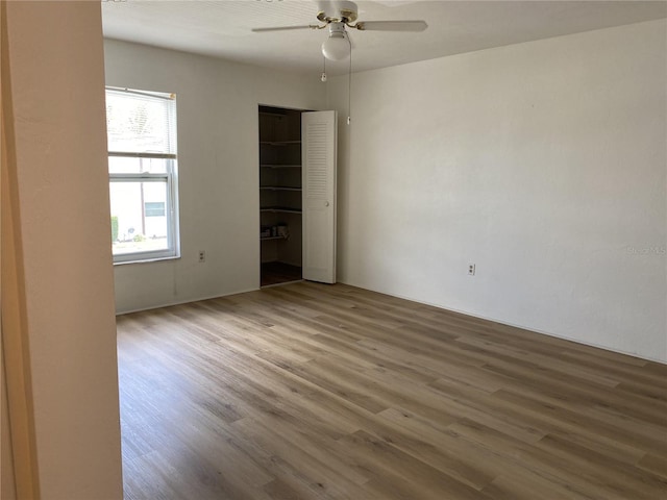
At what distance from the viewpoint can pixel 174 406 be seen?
2.96 meters

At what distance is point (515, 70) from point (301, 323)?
2975mm

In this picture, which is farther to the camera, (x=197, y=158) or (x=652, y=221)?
(x=197, y=158)

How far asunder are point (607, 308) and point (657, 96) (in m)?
1.65

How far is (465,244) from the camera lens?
4.89 metres

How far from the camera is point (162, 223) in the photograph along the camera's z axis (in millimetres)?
5059

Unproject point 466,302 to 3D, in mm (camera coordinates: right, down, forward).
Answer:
(1336, 529, 4957)

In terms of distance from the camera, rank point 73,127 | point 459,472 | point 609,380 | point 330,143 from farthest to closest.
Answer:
point 330,143 → point 609,380 → point 459,472 → point 73,127

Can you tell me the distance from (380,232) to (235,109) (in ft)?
6.94

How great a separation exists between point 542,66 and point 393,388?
2.98m

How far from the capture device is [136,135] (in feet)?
15.5

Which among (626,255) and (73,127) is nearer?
(73,127)

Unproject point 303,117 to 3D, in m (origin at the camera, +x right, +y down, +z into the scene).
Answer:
(-0.36, -1.62, 6.00)

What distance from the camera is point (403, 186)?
5.37 metres

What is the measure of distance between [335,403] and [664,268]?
2.68 m

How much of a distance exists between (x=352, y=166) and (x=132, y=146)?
2460mm

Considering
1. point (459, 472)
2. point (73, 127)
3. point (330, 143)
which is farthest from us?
point (330, 143)

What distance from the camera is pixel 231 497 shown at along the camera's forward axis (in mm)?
2127

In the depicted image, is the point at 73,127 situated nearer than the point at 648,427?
Yes

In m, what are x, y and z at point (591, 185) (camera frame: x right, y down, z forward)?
(2.09, -0.52, 3.99)

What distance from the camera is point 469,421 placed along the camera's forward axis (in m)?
2.84

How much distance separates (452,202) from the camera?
195 inches

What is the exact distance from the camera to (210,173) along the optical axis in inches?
206
